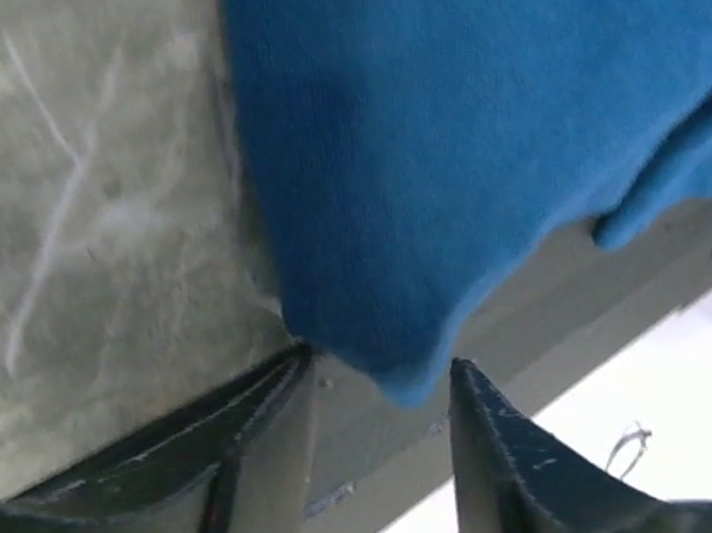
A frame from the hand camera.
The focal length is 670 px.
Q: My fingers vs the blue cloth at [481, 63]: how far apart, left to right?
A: Around 18 mm to the right.
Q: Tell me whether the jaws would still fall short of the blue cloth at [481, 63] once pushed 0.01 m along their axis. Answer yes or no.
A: Yes.
